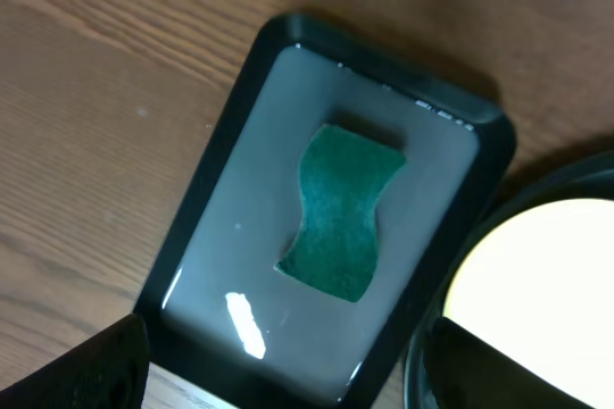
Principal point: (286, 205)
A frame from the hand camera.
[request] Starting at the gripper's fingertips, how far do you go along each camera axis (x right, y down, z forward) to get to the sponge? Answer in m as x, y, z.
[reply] [0.045, -0.061, 0.159]
